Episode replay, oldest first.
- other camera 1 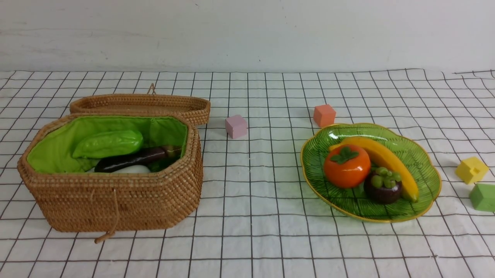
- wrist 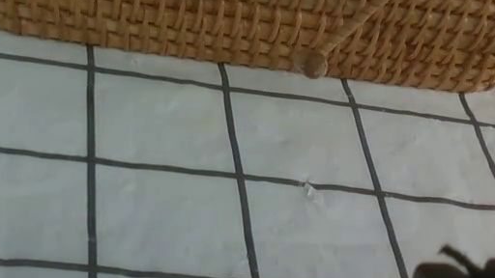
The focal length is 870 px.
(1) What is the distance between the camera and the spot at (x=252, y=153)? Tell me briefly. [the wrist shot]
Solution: Close to 307 mm.
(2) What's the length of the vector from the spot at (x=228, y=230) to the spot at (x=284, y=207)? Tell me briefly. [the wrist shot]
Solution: roughly 25 mm
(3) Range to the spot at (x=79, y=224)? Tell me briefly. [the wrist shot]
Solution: About 262 mm from the camera.
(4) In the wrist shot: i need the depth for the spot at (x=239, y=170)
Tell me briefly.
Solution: It's 300 mm away.
